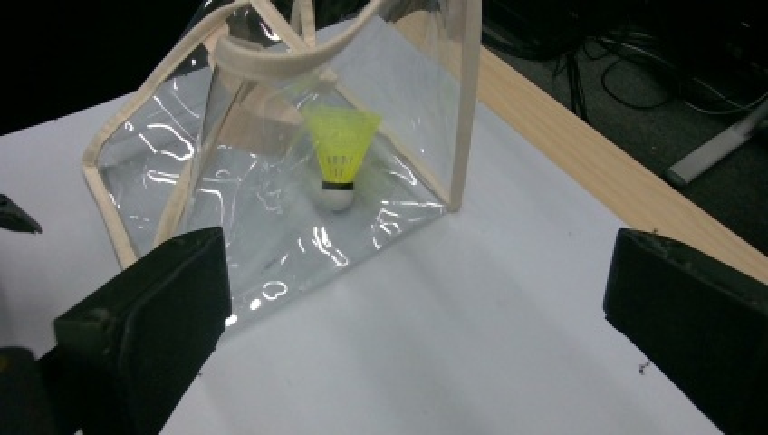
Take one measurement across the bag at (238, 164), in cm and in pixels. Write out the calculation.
Actual size ≈ 31.8 cm
Edge pixels: (84, 164), (466, 164)
Size in pixels = 466 - 84 = 382 px
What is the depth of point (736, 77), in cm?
146.7
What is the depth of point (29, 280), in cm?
28.9
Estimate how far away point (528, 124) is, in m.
0.433
